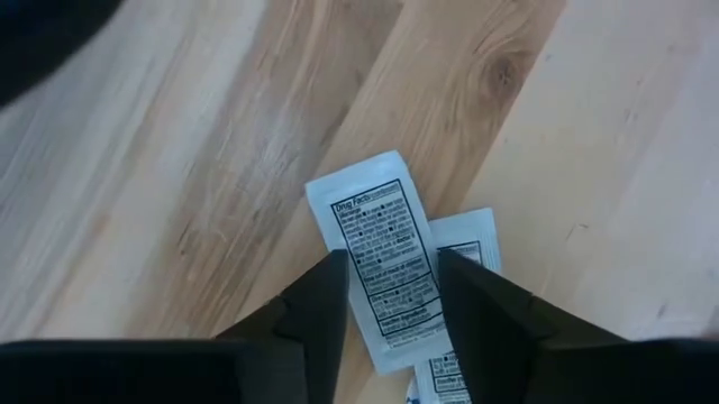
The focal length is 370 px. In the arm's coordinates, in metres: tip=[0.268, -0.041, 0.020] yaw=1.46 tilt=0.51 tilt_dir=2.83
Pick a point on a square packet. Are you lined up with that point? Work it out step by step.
Square packet: pixel (379, 253)
Spot straight below the gripper: (394, 268)
Gap right in the picture ≈ -0.005 m
Gap up in the picture ≈ 0.005 m
Picture right, in the arm's axes = (cos(yaw), sin(yaw)) = (cos(1.46), sin(1.46)) = (0.111, 0.994)
Picture up, in the arm's axes = (-sin(yaw), cos(yaw)) = (-0.994, 0.111)
Move = gap right * picture right + gap up * picture up = -0.005 * (0.111, 0.994) + 0.005 * (-0.994, 0.111) = (-0.006, -0.004) m
New position = tip + move = (0.268, -0.041) + (-0.006, -0.004) = (0.262, -0.045) m
Length of the move = sqrt((-0.006)^2 + (-0.004)^2) = 0.007 m
Lined up (within 0.02 m)? 0.007 < 0.02, so yes
